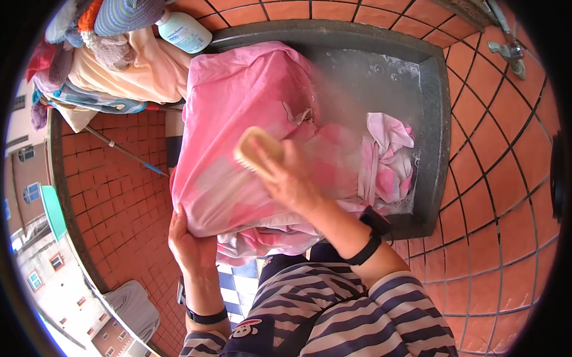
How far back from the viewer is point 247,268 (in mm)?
1365

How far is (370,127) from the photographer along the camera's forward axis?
0.453 meters

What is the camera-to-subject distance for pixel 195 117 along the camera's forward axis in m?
0.314

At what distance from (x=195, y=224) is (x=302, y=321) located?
0.238m

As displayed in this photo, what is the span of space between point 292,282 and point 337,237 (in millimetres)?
176

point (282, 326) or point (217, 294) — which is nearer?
point (282, 326)

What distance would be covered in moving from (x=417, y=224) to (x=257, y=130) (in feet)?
1.714

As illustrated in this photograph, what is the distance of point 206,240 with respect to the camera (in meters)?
0.268

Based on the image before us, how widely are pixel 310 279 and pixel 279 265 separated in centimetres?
22.8

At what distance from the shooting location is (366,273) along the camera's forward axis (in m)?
0.271

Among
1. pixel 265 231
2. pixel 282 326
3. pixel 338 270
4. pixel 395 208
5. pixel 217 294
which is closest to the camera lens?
pixel 282 326

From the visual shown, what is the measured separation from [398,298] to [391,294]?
0.049ft

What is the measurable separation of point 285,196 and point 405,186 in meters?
0.390

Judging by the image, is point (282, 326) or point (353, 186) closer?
point (282, 326)

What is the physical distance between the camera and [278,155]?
30.7cm

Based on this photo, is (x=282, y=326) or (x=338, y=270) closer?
(x=282, y=326)

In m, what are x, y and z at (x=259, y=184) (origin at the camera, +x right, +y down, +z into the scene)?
(-0.047, 0.010, 0.324)

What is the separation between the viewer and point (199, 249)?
0.242m

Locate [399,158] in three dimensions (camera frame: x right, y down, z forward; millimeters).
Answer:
(342, -59, 478)

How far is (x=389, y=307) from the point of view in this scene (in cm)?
18.3

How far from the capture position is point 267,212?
315 millimetres

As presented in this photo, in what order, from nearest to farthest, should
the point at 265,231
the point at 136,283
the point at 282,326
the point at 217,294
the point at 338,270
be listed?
the point at 282,326
the point at 217,294
the point at 265,231
the point at 338,270
the point at 136,283

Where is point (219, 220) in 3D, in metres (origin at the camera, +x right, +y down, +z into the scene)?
(-0.102, 0.065, 0.262)
